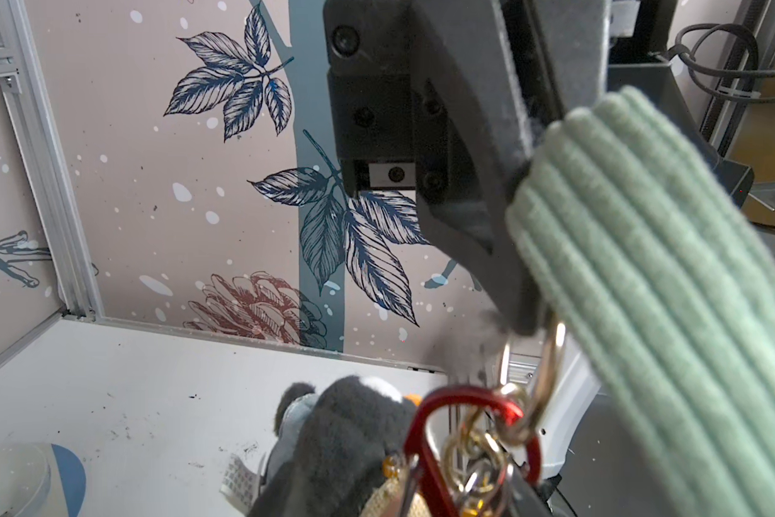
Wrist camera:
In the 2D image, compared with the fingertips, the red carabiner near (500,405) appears higher.
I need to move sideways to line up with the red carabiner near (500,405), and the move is 2.0 centimetres to the right.
